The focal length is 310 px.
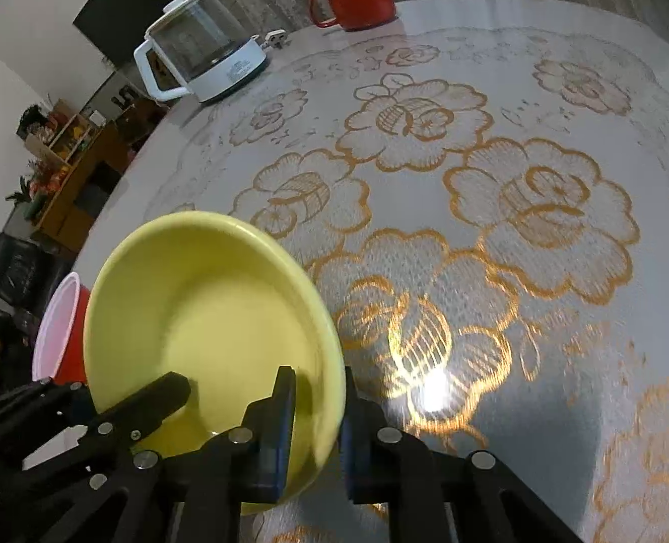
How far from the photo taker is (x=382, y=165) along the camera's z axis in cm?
18.7

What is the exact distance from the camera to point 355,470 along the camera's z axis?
65 mm

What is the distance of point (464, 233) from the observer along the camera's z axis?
0.143 meters

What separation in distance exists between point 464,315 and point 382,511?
90 millimetres

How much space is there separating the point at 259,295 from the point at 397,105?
7.29 inches

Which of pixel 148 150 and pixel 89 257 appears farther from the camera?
pixel 148 150

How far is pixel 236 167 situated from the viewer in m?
0.259

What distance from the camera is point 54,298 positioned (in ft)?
0.703

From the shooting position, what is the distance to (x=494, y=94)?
183mm

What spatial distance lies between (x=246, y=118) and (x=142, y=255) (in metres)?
0.261

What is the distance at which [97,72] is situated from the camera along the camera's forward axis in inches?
60.04

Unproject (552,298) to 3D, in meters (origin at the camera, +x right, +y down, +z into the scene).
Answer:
(0.096, 0.010, 0.111)

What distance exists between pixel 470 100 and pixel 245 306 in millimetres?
209

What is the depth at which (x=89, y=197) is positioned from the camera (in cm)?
215.2

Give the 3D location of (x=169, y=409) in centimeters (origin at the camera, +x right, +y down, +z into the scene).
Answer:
(-7.2, 6.0, 11.2)

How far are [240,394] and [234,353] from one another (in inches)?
0.75

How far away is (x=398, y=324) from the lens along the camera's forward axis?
0.443 ft

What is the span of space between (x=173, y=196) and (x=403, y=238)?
25.1 centimetres

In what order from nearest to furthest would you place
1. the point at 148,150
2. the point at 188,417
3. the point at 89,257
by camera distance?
the point at 188,417, the point at 89,257, the point at 148,150

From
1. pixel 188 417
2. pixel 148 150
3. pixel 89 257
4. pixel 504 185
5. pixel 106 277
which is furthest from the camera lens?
pixel 148 150

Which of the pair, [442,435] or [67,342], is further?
[67,342]

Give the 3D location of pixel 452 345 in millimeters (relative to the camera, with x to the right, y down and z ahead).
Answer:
(50, 30, 121)

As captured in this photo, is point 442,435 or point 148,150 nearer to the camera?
point 442,435
